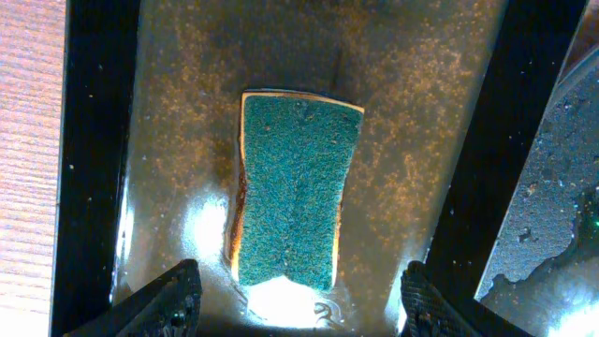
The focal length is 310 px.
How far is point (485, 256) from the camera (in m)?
0.142
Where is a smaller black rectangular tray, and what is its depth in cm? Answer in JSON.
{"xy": [168, 111], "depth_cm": 14.8}
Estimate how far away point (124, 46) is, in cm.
13.1
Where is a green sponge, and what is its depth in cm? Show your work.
Location: (299, 187)
Endpoints: (290, 279), (303, 98)
Span in the image = sqrt((303 - 290)^2 + (279 - 98)^2) = 181 px
Real span: about 8.3 cm
Distance from the camera = focal length * real span / span in the image = 310 * 8.3 / 181 = 14.2 cm
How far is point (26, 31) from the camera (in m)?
0.136
